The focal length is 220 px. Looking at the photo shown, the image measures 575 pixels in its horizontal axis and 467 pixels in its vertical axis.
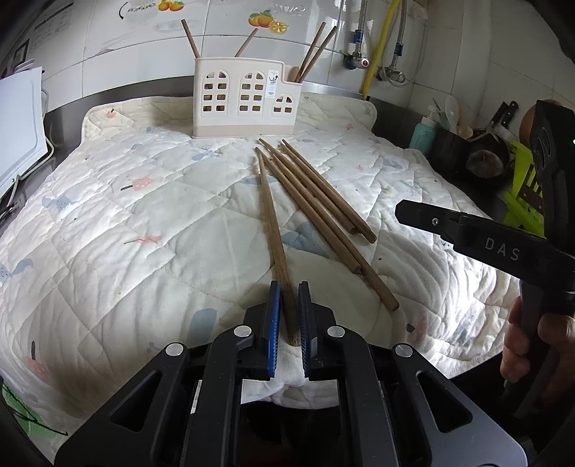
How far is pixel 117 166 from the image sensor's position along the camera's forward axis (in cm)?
22.2

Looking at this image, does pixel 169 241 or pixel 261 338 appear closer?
pixel 261 338

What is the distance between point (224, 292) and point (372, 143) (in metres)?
0.47

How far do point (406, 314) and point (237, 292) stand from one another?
110 mm

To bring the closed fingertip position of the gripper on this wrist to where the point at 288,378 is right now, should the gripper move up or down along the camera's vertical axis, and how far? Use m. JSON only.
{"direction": "down", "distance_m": 0.039}

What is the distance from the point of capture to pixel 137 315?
3.74 inches

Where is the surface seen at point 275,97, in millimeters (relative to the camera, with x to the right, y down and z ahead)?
(-25, -233, 332)

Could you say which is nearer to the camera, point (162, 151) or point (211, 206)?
point (211, 206)

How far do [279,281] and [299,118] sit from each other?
48.7 centimetres

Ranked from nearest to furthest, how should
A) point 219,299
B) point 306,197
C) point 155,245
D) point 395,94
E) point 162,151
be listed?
1. point 219,299
2. point 155,245
3. point 306,197
4. point 162,151
5. point 395,94

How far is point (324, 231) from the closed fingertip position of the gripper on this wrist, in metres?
0.06

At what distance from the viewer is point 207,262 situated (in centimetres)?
13.6

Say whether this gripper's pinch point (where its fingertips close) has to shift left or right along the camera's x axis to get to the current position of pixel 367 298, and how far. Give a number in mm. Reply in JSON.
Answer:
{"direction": "right", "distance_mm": 49}

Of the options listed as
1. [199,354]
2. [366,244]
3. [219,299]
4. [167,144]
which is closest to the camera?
[199,354]

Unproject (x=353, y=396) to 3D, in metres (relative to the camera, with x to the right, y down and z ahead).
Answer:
(0.017, 0.044, 0.045)

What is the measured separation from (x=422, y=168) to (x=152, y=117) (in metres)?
0.59

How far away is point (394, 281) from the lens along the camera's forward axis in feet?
0.47

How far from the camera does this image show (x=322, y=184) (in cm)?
23.1

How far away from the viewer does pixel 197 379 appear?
0.06 meters

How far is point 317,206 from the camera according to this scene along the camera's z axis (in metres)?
0.20

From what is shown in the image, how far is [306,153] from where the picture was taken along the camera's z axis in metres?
0.32

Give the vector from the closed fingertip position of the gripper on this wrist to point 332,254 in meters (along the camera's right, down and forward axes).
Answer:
(0.031, -0.018, 0.028)

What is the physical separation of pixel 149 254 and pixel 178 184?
98 millimetres

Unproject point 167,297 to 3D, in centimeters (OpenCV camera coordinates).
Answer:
(-7.0, 3.7, 10.9)

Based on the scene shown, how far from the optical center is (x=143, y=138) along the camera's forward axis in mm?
313

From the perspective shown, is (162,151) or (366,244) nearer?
(366,244)

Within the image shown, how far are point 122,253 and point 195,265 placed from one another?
0.06 metres
